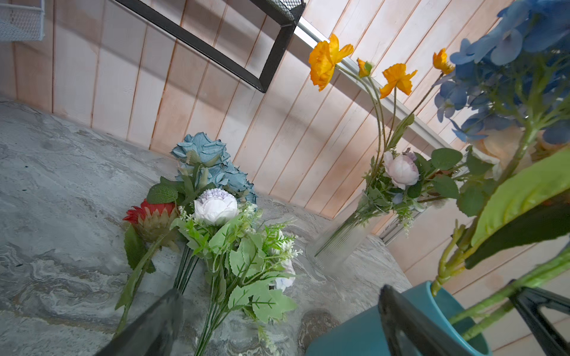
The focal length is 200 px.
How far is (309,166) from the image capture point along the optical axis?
625 mm

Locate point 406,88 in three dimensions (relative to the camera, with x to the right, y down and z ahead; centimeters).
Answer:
(22.6, -15.8, 35.4)

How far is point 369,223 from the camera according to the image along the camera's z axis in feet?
1.405

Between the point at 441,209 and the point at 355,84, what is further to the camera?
the point at 441,209

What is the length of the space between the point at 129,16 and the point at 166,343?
0.517 metres

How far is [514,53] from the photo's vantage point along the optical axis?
170 millimetres

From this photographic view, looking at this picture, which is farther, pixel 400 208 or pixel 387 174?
pixel 400 208

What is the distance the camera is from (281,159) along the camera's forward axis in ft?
1.947

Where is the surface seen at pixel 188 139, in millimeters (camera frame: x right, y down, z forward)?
(-156, -70, 341)

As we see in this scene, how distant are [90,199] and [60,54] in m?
0.288

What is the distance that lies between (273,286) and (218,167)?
0.688ft

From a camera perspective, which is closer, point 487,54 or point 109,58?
point 487,54

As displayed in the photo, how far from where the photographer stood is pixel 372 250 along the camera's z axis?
701mm

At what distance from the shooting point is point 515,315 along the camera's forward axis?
0.519m

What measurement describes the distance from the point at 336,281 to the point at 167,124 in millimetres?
543

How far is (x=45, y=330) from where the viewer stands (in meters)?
0.200

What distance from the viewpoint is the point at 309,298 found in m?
0.403
